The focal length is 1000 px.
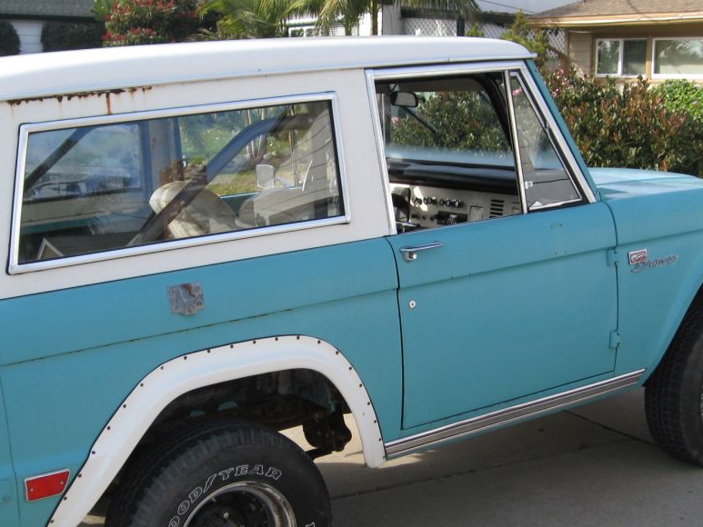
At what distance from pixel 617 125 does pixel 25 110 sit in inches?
266

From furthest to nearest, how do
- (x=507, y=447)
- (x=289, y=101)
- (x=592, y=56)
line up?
(x=592, y=56)
(x=507, y=447)
(x=289, y=101)

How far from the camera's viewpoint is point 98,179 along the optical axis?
10.8 feet

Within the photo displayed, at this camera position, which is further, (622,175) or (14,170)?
(622,175)

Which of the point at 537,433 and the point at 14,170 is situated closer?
the point at 14,170

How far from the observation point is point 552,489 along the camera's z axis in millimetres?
4758

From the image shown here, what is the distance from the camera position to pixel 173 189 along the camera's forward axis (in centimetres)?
342

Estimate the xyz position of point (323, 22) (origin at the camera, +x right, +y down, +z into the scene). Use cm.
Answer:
(-43, -366, 1540)

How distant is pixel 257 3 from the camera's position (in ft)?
57.6

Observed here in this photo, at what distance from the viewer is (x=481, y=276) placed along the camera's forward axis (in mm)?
3894

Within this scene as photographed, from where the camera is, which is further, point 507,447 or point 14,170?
point 507,447

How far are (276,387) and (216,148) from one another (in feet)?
3.01

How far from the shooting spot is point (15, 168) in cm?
305

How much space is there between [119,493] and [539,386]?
5.92ft

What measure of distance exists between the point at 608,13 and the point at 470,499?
15338mm

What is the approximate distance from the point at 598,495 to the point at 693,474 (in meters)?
0.53

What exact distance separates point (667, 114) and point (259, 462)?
22.1 ft

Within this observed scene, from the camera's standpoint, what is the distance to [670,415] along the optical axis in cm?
470

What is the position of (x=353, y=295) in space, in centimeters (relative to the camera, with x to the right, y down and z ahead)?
(1, 12, 356)

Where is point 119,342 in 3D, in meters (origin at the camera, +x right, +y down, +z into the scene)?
(-0.73, 0.25, 3.11)

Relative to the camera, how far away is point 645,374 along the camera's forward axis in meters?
4.56

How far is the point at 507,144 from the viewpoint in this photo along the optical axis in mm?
4273

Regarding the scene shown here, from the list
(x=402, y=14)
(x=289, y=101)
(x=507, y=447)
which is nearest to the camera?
(x=289, y=101)
